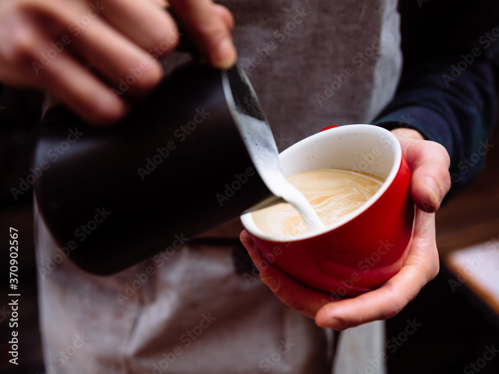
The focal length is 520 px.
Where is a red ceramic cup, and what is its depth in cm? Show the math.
Pixel: (357, 232)
Opposite edges: (327, 292), (373, 126)
Apparent size = sqrt((373 - 327)**2 + (292 - 126)**2) = 172 px
True size ~ 9.0 cm
Depth = focal length * true size / apparent size = 520 * 9.0 / 172 = 27.2 cm
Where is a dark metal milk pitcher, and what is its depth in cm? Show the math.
Pixel: (153, 170)
Opposite edges: (44, 220), (264, 116)
Apparent size = sqrt((264 - 44)**2 + (220 - 116)**2) = 243 px
True size ~ 10.4 cm
Depth = focal length * true size / apparent size = 520 * 10.4 / 243 = 22.3 cm
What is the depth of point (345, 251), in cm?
25.7
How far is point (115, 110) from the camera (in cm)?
20.6
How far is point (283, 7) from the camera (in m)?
0.34
